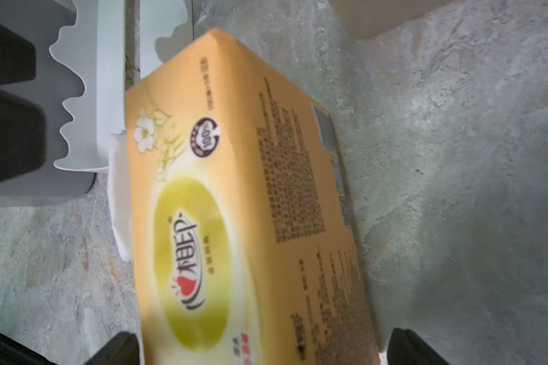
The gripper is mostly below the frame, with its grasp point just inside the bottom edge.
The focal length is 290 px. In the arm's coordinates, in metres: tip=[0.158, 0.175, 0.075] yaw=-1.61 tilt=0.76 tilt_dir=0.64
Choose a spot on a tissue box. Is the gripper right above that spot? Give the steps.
Tissue box: at (262, 355)
Where the gripper would land: (260, 346)
Error right in the picture: about 0.013 m
Error up in the picture: about 0.008 m (as if seen from straight overhead; perspective puts the point's pixel below the landing spot)
Picture right, in the arm's axes = (cos(yaw), sin(yaw)) = (cos(-1.61), sin(-1.61)) = (-0.039, -0.999)
Picture up, in the arm's axes = (-sin(yaw), cos(yaw)) = (0.999, -0.039)
Move = error right * picture right + error up * picture up = 0.013 * (-0.039, -0.999) + 0.008 * (0.999, -0.039) = (0.007, -0.013) m
Target = tip + move = (0.158, 0.175) + (0.007, -0.013) = (0.165, 0.162) m
Length of the move = sqrt(0.007^2 + (-0.013)^2) = 0.015 m
Lined up (within 0.02 m)? 0.015 < 0.02, so yes
